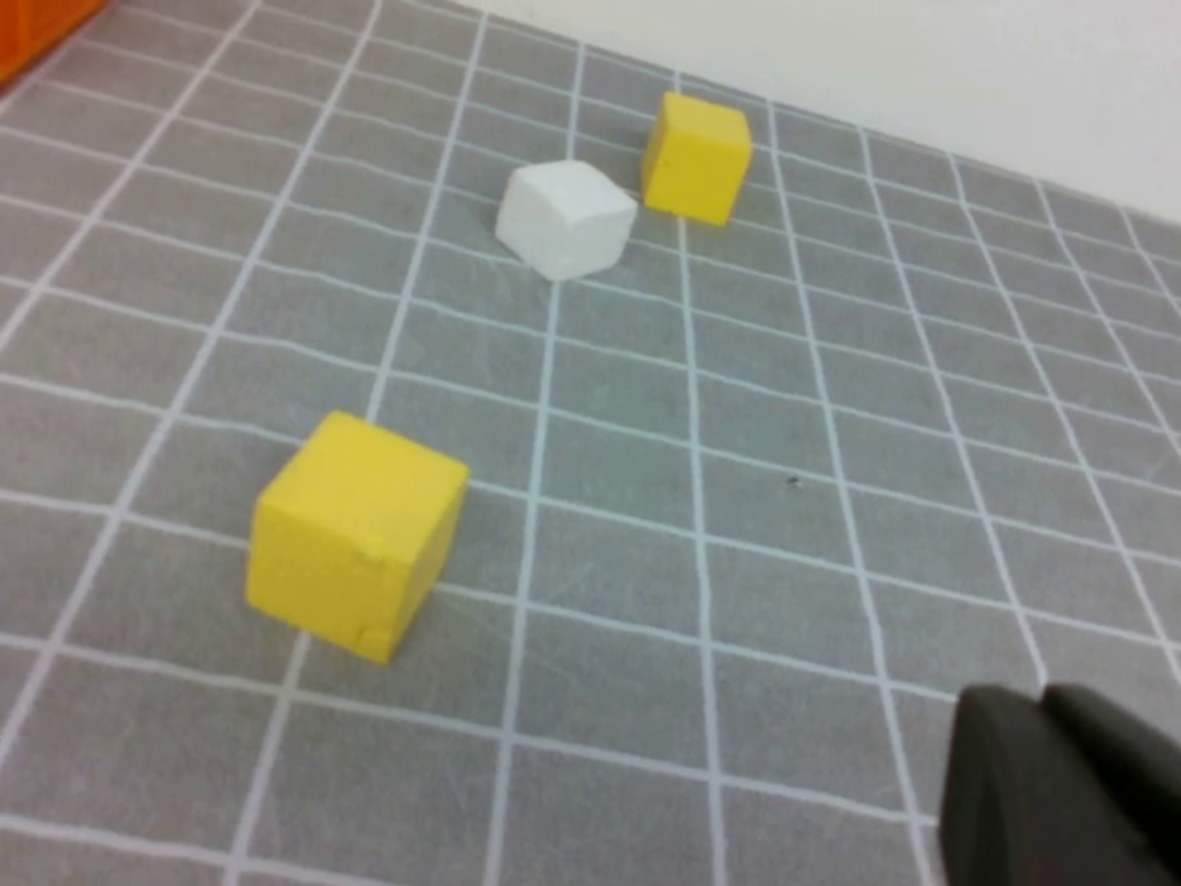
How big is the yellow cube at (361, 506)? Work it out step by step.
Physical size ≈ 4.8 cm
Opposite edges: (307, 629), (394, 434)
Size in the image = sqrt((394 - 307)^2 + (629 - 434)^2) = 214 px
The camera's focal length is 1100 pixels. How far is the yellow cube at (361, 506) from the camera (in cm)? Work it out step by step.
Depth = focal length * physical size / size in the image = 1100 * 4.8 / 214 = 24.7 cm
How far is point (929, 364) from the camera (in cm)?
42.7
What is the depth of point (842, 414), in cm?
38.3
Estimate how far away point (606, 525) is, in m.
0.308
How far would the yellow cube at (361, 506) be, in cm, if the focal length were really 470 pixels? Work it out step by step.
Depth = focal length * physical size / size in the image = 470 * 4.8 / 214 = 10.5 cm
